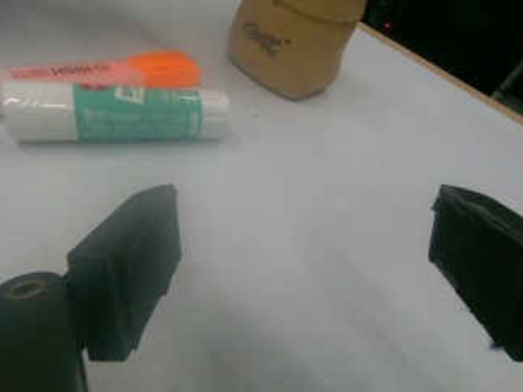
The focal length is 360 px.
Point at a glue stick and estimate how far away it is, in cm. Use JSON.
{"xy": [53, 110], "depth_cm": 14.9}
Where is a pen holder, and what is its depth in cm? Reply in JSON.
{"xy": [291, 35], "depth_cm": 22.3}
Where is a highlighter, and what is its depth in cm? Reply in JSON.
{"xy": [160, 69], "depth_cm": 21.0}
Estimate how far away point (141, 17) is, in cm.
28.2
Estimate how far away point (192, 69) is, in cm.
22.3
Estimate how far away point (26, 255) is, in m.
0.124
